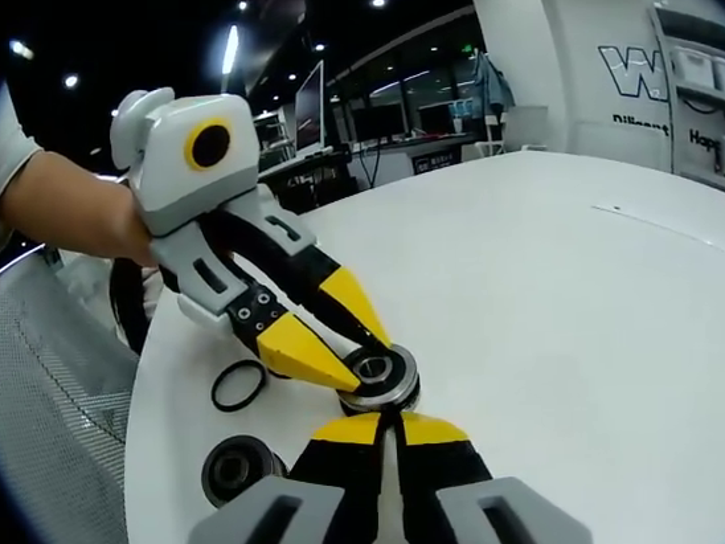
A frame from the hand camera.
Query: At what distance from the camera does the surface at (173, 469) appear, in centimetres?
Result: approximately 10.6 centimetres
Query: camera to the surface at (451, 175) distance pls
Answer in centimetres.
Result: approximately 59.0 centimetres
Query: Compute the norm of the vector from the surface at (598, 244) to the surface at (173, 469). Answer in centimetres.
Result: approximately 38.5 centimetres
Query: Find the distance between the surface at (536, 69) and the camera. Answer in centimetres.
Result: approximately 148.0 centimetres
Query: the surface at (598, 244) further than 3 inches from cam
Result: yes
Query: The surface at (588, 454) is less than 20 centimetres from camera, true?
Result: yes
